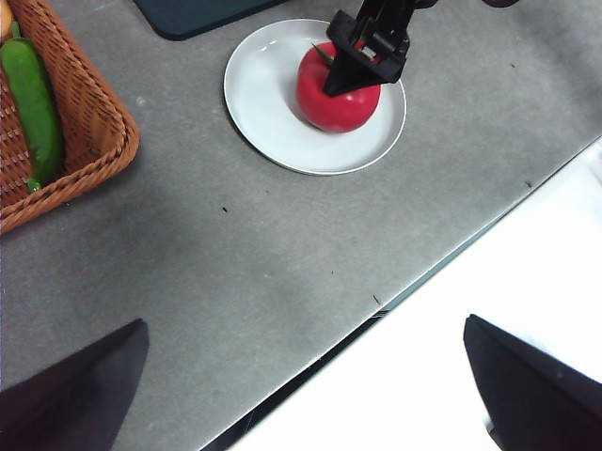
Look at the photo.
- What depth would a depth sensor at the camera report for the cucumber at pixel (x=33, y=99), in cm? Format: JSON
- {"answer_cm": 35.1}
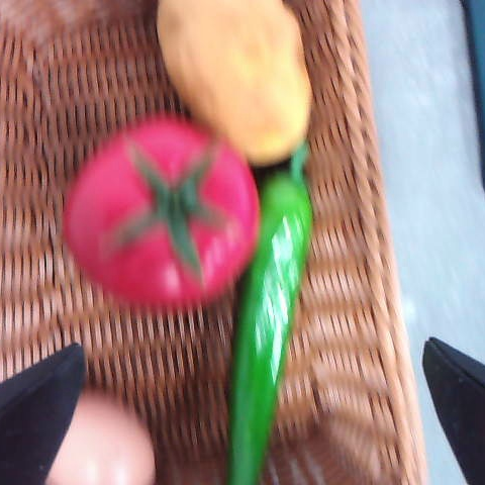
- What depth would a depth sensor at the camera report for the orange fruit at pixel (x=233, y=72), in cm? Format: JSON
- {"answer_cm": 19.8}
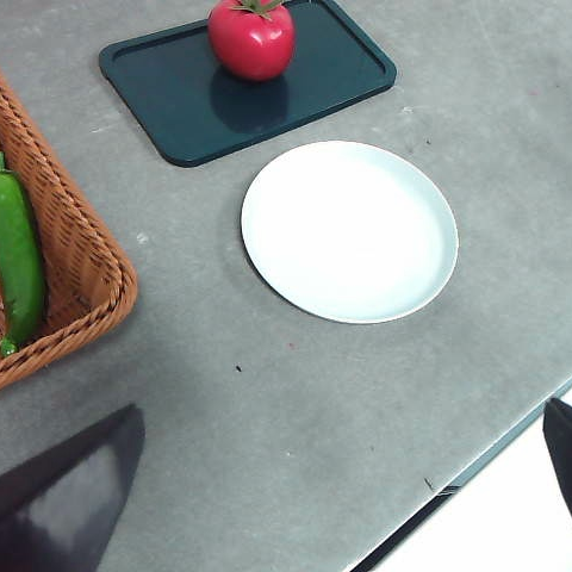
- What depth would a depth sensor at the camera report for the green cucumber at pixel (x=13, y=256), in cm? Format: JSON
- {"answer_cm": 37.2}
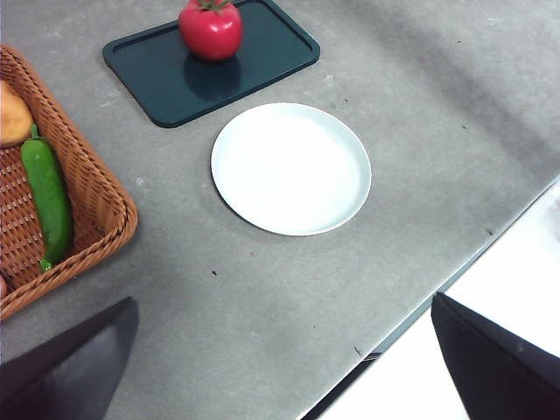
- What depth would a depth sensor at the camera report for the green cucumber at pixel (x=49, y=198), in cm? Format: JSON
- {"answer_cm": 37.7}
